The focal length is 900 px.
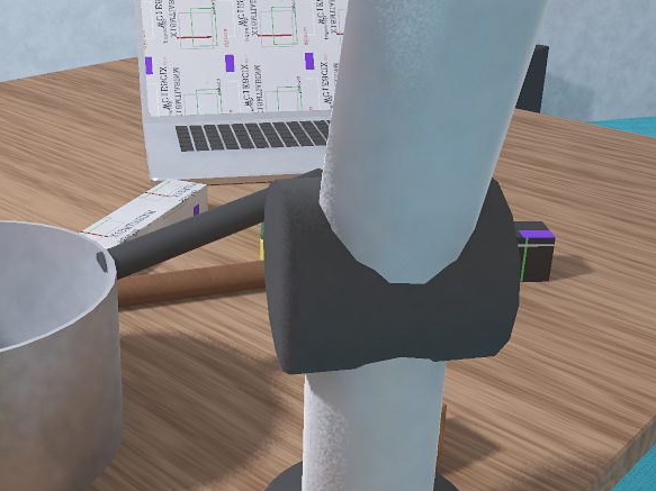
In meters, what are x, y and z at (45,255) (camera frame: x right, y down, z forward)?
(-0.199, 0.007, 0.628)

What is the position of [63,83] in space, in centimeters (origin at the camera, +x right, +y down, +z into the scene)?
(-43.4, -26.6, 147.4)

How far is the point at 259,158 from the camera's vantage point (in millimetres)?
1099

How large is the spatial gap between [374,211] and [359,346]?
0.216ft

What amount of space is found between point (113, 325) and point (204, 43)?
78.1cm

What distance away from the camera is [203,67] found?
4.098 ft

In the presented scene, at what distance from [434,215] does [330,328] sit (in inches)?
2.61

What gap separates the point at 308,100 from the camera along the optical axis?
1.28 m

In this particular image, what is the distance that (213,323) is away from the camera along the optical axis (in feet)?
2.42

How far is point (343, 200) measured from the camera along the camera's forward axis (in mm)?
362

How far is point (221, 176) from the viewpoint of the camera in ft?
3.41

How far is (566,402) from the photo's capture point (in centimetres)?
64.7

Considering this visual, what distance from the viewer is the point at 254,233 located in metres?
0.92

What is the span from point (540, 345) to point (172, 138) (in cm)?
61.8

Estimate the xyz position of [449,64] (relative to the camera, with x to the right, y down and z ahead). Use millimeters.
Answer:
(40, -60, 302)

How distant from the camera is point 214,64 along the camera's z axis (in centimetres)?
125.3

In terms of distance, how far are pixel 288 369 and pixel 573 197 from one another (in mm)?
710
